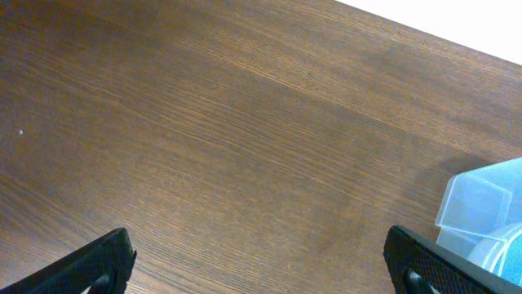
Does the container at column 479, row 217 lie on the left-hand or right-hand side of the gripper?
Going by the photo, right.
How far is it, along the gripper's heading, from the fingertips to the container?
It's 168mm.
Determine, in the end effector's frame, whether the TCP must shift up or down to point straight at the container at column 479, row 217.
It's down in the gripper's frame.
